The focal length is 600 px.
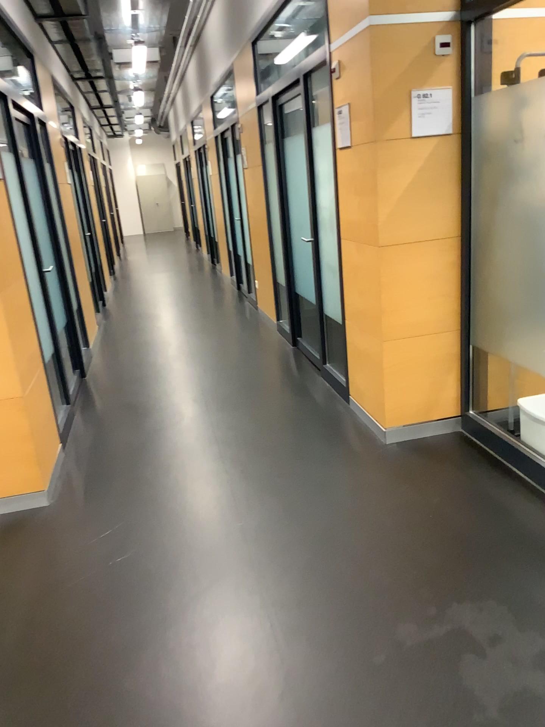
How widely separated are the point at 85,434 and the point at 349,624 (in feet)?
7.63

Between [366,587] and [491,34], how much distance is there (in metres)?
2.59

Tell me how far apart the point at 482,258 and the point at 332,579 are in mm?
1803

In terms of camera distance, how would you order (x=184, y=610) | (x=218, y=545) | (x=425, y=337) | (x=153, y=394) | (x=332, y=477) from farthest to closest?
1. (x=153, y=394)
2. (x=425, y=337)
3. (x=332, y=477)
4. (x=218, y=545)
5. (x=184, y=610)

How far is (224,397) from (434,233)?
1.87 meters

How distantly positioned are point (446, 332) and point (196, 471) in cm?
154

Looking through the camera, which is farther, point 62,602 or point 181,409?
point 181,409

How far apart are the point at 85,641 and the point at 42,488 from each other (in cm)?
117

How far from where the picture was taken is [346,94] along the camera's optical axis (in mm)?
2822

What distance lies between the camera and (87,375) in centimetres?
498

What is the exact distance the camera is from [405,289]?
3.12 m

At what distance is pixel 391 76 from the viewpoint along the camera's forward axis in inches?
111

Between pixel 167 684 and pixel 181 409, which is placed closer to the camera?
pixel 167 684

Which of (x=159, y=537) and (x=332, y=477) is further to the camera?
(x=332, y=477)

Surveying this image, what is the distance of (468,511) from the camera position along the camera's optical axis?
103 inches

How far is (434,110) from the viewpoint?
114 inches

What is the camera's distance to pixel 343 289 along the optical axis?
10.7ft

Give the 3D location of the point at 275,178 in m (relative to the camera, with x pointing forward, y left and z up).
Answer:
(4.95, -0.03, 1.45)

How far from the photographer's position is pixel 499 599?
208cm

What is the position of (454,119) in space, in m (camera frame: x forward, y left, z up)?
(2.91, -0.88, 1.14)

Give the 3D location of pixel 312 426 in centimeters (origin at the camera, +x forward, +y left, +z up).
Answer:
(366, -25, -43)

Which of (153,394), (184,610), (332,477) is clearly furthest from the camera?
(153,394)

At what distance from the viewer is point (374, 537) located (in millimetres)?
2498
